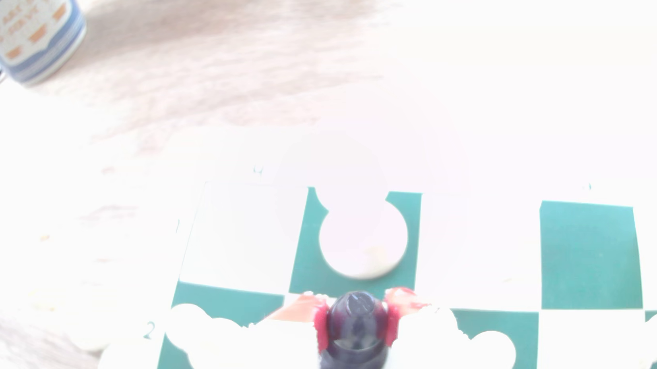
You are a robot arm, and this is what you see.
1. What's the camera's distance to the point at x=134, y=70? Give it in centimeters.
21.3 centimeters
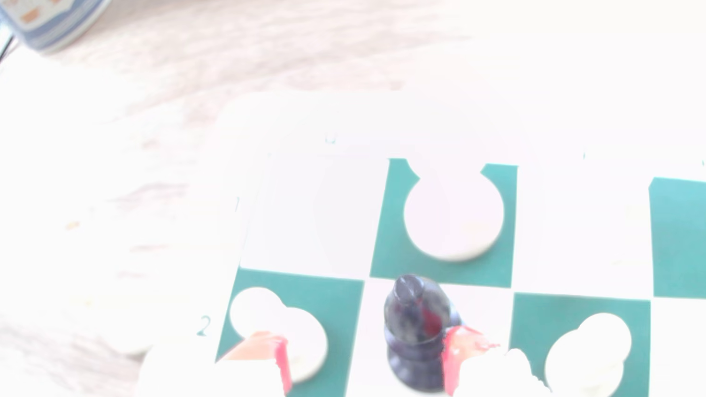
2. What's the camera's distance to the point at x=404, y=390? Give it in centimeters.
13.2 centimeters
